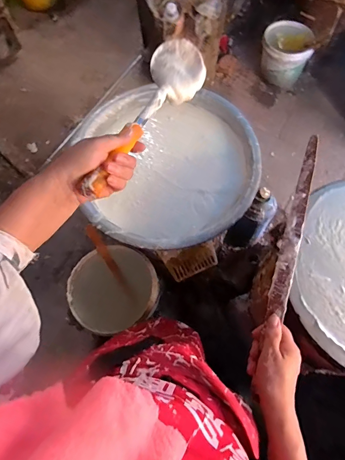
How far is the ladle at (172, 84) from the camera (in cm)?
49.3
